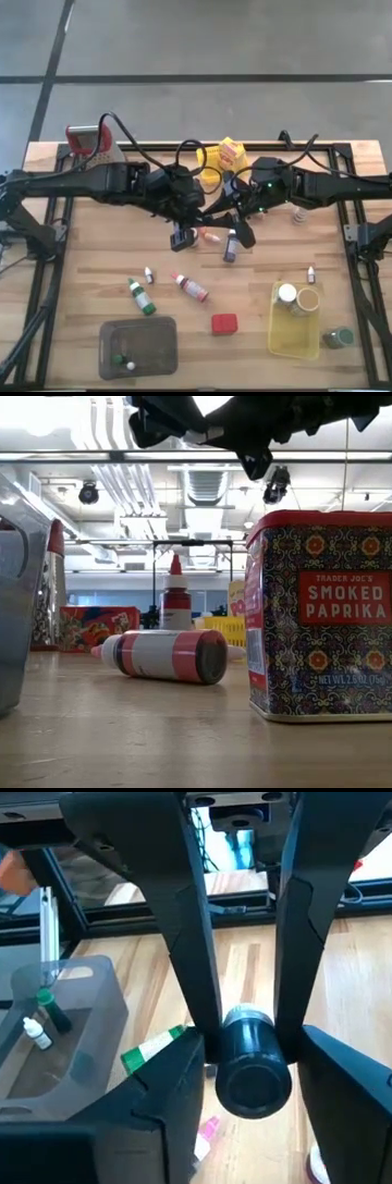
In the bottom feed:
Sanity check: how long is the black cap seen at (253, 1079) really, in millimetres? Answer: It's 33 mm long.
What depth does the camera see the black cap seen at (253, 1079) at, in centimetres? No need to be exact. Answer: 9 cm or so.
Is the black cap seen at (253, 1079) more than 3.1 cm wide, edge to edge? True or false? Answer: false
